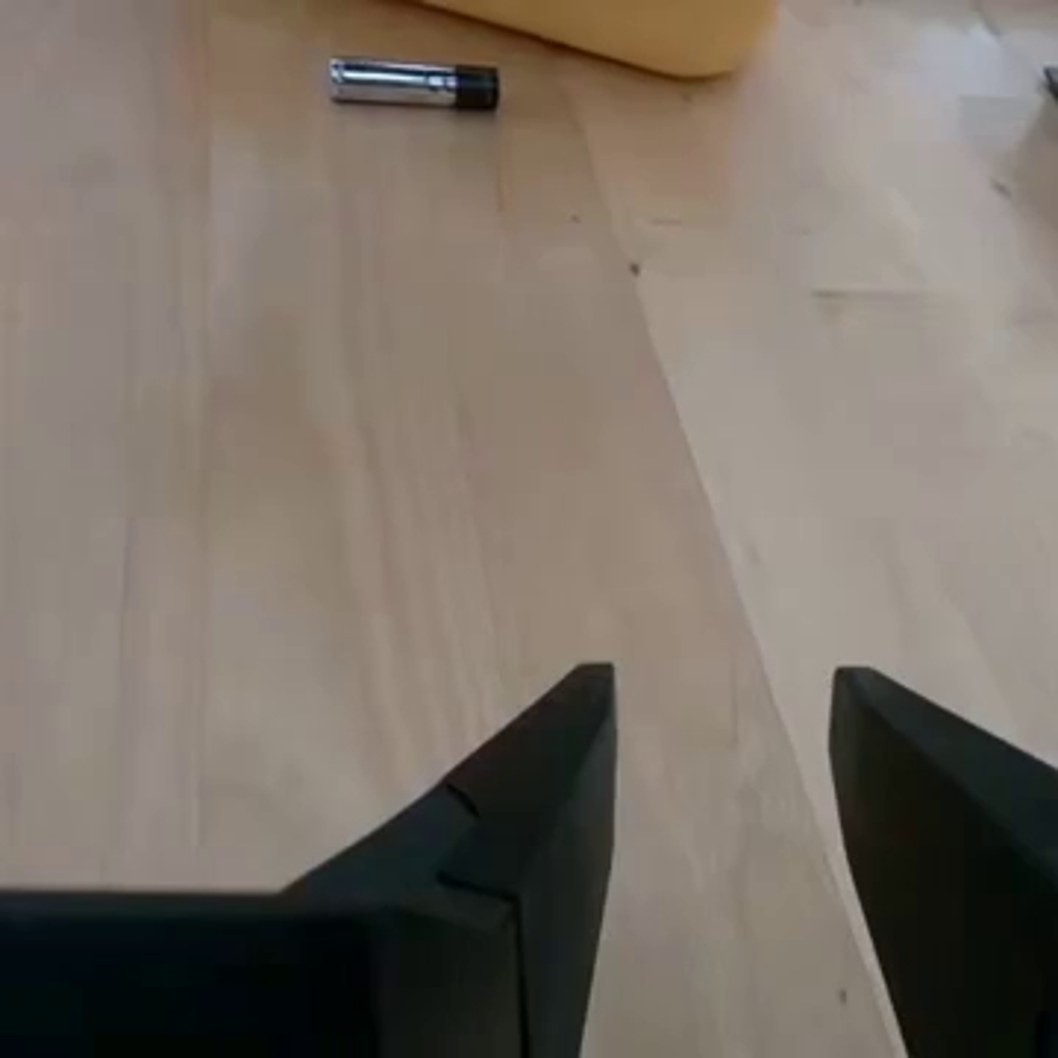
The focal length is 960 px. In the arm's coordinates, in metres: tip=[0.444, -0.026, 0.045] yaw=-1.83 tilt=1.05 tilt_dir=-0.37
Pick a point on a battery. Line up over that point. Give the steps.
Battery: at (362, 77)
Spot straight below the gripper: (647, 853)
Offset right in the picture ~ -0.076 m
Offset up in the picture ~ 0.186 m
Picture right, in the arm's axes = (cos(yaw), sin(yaw)) = (cos(-1.83), sin(-1.83)) = (-0.256, -0.967)
Picture up, in the arm's axes = (-sin(yaw), cos(yaw)) = (0.967, -0.256)
Move = offset right * picture right + offset up * picture up = -0.076 * (-0.256, -0.967) + 0.186 * (0.967, -0.256) = (0.199, 0.026) m
Target = tip + move = (0.444, -0.026) + (0.199, 0.026) = (0.643, 0.000) m
Length of the move = sqrt(0.199**2 + 0.026**2) = 0.201 m
Lined up before the move (within 0.02 m)? 0.201 >= 0.02, so no
